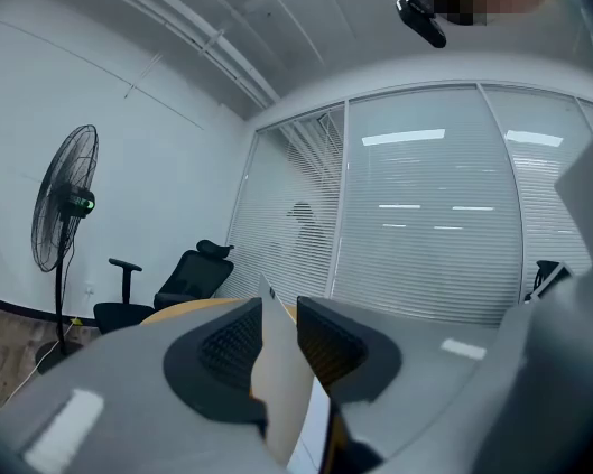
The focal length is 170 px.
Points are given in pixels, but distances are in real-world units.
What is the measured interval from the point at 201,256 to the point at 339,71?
7.482 ft

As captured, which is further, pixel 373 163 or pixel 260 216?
pixel 260 216

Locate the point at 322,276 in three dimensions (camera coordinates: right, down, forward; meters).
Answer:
(0.165, 0.252, 1.079)

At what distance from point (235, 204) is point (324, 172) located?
3.215 feet

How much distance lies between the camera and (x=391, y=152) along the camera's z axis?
0.964 metres

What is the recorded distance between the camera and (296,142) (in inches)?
55.67

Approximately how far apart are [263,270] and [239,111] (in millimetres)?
2022

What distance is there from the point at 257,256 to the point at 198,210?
0.761 meters

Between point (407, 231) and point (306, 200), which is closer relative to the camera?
point (407, 231)

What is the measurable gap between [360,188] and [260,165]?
1.065 m

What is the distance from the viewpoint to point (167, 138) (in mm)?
1134

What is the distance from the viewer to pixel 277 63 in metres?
1.530

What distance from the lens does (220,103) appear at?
153.1 centimetres

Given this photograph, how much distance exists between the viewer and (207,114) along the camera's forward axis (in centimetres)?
143.0

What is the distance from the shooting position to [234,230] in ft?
5.299

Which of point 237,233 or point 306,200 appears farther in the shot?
point 237,233

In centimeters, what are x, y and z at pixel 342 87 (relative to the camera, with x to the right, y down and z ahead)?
(47.0, -137.9, 121.8)

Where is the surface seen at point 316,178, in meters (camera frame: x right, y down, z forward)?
(0.158, -0.442, 1.235)

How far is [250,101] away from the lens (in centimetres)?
190.9

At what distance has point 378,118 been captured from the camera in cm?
103.3

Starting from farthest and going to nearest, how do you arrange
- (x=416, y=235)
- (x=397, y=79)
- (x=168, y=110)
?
(x=168, y=110), (x=397, y=79), (x=416, y=235)

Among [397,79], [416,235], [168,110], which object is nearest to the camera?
[416,235]

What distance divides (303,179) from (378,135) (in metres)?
0.658
